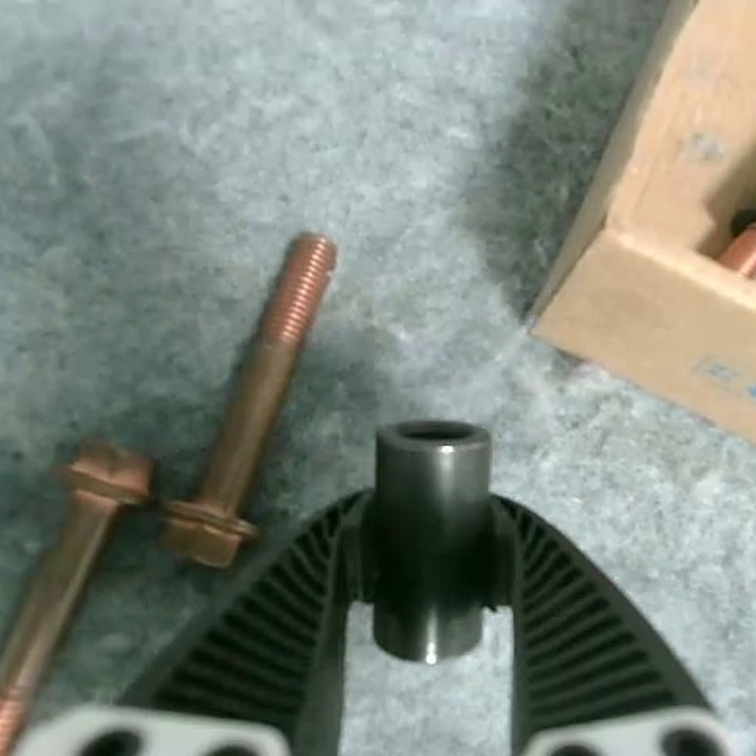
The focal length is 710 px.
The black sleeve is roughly 2.3 cm across.
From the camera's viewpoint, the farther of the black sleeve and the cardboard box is the cardboard box.
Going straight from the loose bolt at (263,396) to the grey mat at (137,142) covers 6.9 cm.
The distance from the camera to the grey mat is 16.3 cm.
